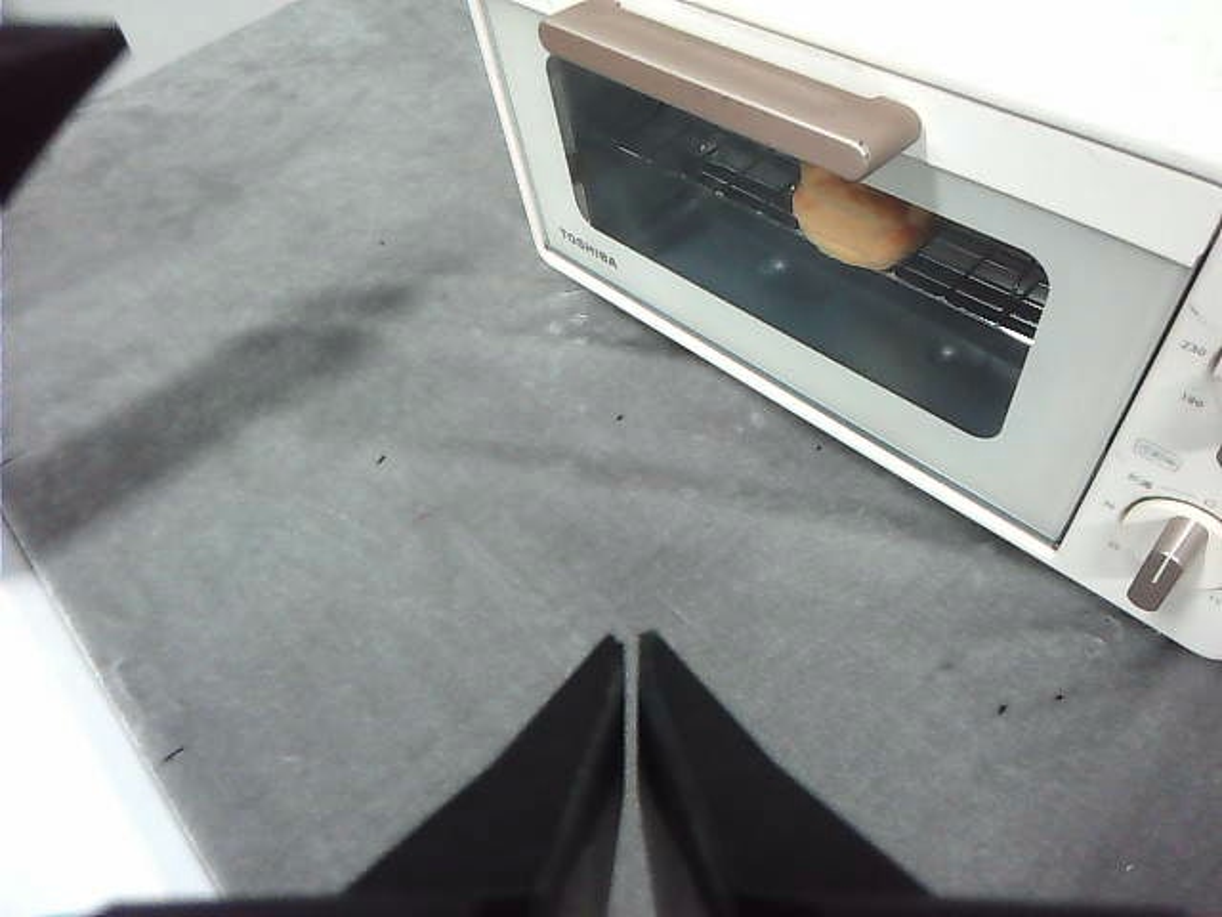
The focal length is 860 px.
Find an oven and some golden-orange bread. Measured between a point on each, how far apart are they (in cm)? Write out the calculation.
Oven: pixel (1033, 325), depth ~ 27.0 cm
Golden-orange bread: pixel (854, 224), depth ~ 32.2 cm
Difference in the image plane ~ 6.2 cm
Depth difference = 32.2 - 27.0 = 5.2 cm
Total distance = sqrt(difference in the image plane**2 + depth difference**2) = sqrt(6.2**2 + 5.2**2) = 8.1 cm
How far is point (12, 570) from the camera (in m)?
0.428
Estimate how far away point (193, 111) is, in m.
0.677
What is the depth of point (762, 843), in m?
0.072
